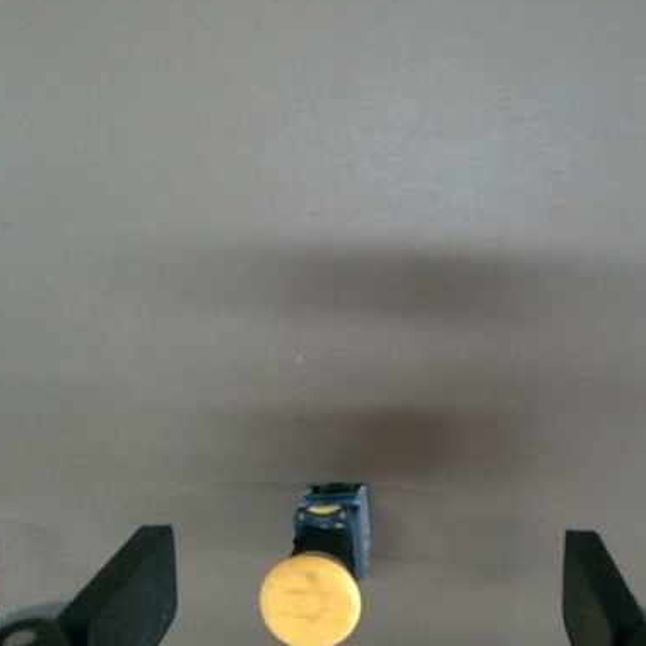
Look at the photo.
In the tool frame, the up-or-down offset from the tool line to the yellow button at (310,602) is 0.063 m down.
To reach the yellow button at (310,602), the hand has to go left.
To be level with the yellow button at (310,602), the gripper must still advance 0.081 m.
